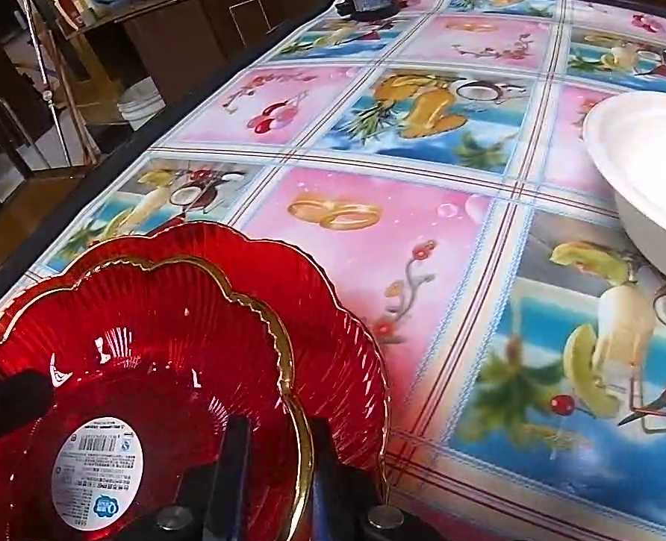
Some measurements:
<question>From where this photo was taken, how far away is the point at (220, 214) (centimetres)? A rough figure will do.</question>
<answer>27</answer>
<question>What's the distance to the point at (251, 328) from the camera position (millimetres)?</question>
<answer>142</answer>
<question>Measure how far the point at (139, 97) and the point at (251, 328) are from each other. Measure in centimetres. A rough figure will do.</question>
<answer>197</answer>
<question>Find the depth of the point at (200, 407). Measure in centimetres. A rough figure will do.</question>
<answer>15</answer>
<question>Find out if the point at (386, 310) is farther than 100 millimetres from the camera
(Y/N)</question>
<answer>Y</answer>
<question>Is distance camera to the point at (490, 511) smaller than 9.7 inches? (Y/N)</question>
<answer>Y</answer>
